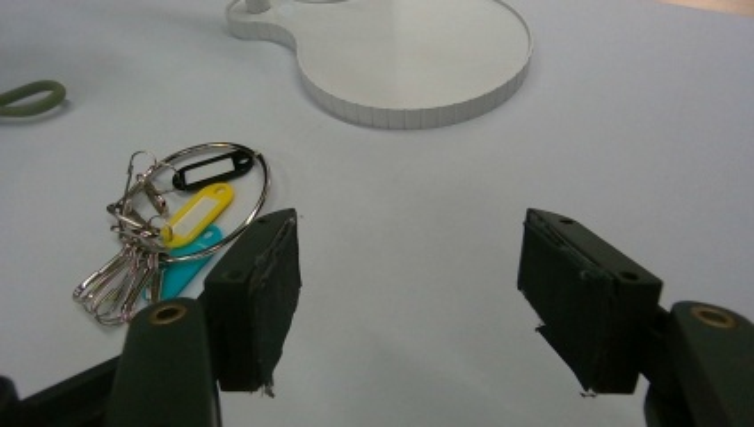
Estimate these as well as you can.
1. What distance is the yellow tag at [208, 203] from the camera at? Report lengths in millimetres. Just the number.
214
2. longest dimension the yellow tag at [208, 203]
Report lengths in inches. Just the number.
1.9
